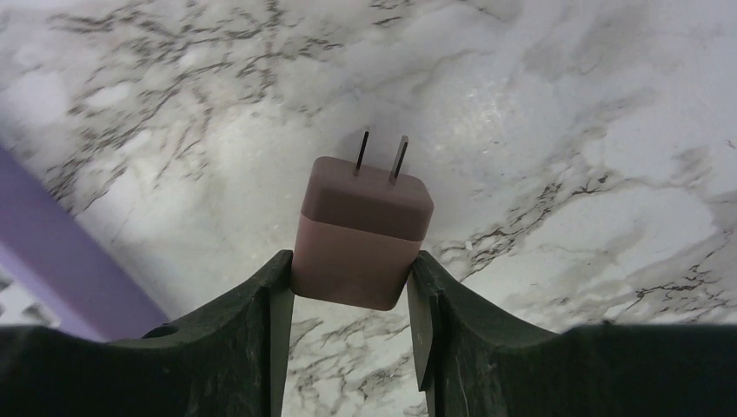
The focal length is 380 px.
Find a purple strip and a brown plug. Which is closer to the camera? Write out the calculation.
Purple strip: pixel (55, 260), depth ≈ 14.2 cm
Brown plug: pixel (367, 206), depth ≈ 11.5 cm
Compare the depths: 11.5 < 14.2
Closer: brown plug
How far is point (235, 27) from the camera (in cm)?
12.8
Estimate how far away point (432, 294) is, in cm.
9.8
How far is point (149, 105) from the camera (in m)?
0.139
